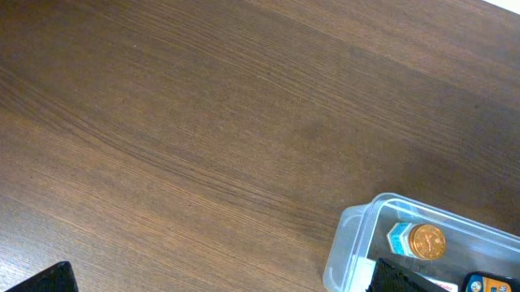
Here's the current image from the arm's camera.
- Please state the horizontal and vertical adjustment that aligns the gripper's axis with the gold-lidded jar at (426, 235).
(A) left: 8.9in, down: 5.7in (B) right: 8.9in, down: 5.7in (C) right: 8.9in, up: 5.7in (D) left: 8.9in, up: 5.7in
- (B) right: 8.9in, down: 5.7in
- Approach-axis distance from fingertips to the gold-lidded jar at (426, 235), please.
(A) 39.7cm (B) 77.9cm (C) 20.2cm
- (C) 20.2cm
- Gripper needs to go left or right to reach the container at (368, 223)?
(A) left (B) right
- (B) right
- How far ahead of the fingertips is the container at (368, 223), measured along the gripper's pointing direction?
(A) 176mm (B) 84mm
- (A) 176mm
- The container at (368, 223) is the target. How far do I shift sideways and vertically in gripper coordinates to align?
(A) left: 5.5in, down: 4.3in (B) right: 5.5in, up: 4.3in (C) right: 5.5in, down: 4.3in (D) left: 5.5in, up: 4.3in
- (C) right: 5.5in, down: 4.3in
